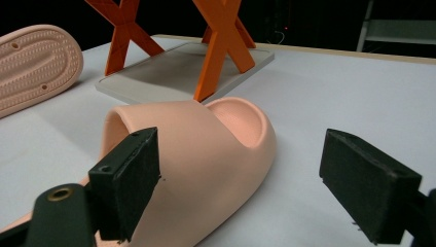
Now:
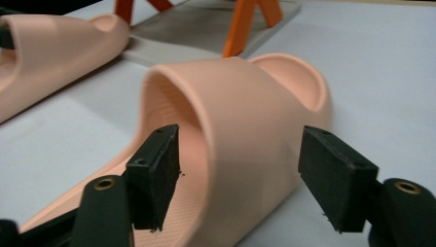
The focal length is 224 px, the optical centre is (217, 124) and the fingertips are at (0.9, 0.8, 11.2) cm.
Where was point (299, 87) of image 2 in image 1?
[249, 127]
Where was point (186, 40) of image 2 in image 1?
[167, 82]
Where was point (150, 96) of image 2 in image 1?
[111, 131]
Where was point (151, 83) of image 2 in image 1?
[113, 121]
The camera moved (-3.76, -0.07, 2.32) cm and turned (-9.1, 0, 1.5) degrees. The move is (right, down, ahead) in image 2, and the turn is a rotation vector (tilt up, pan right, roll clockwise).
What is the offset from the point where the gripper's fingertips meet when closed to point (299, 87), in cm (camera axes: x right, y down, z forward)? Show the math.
In image 1: (249, 127)
Lens distortion: small
With the camera's turn undone = (249, 127) rotated by (9.1, 0, -1.5) degrees = (249, 90)
Parallax in x = 249 - 299 = -50 px
Pixels from centre = 249 - 217 = 32 px
Depth = (focal length · move right - pixels from centre · move ahead) / parallax = (224 · (-3.76) - 32 · 2.32) / (-50) = (-842.24 - 74.24) / (-50) = -916.48 / (-50) = 18.3 cm
Right of the camera = (x - centre x) · depth / focal length = (299 - 217) · 18.3 / 224 = 6.7 cm
Down from the camera = (y - centre y) · depth / focal length = (87 - 124) · 18.3 / 224 = -3.0 cm
From the fingertips = (right, down, depth) - fingertips = (6.7, -3.0, 18.3) - (0.9, 0.8, 11.2) = (5.8, -3.8, 7.1) cm
Would the fingertips close on that exact spot? no
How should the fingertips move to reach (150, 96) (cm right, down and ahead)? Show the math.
In image 1: (111, 131)
Lens distortion: small
With the camera's turn undone = (111, 131) rotated by (9.1, 0, -1.5) degrees = (110, 98)
Parallax in x = 110 - 150 = -40 px
Pixels from centre = 110 - 217 = -107 px
Depth = (focal length · move right - pixels from centre · move ahead) / parallax = (224 · (-3.76) - (-107) · 2.32) / (-40) = (-842.24 - (-248.24)) / (-40) = -594 / (-40) = 14.8 cm
Right of the camera = (x - centre x) · depth / focal length = (150 - 217) · 14.8 / 224 = -4.4 cm
Down from the camera = (y - centre y) · depth / focal length = (96 - 124) · 14.8 / 224 = -1.9 cm
From the fingertips = (right, down, depth) - fingertips = (-4.4, -1.9, 14.8) - (0.9, 0.8, 11.2) = (-5.3, -2.7, 3.6) cm
Would the fingertips close on that exact spot? no
